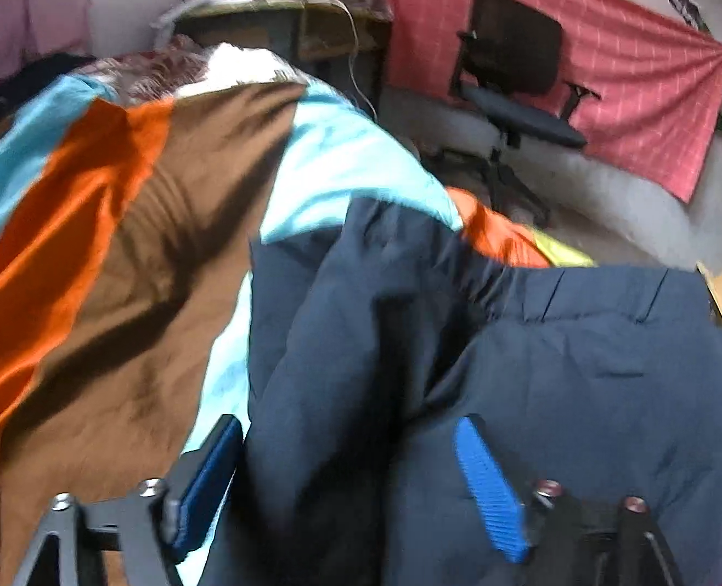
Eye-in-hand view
1. Pick the farther one: the surface at x=590, y=252 or the navy trousers at x=591, y=399.
surface at x=590, y=252
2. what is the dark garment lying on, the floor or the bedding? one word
Bedding
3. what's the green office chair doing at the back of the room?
The office chair at the back is black, not green, and it's just standing there empty.
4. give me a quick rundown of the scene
A dark navy garment with a gathered waistband lies on multicoloured striped fabric, with a gripper's blue-padded fingers at the bottom of the view. Behind it are an empty swivel chair, a reddish cloth hanging along the wall and part of what looks like a desk with a pale cable hanging by it.
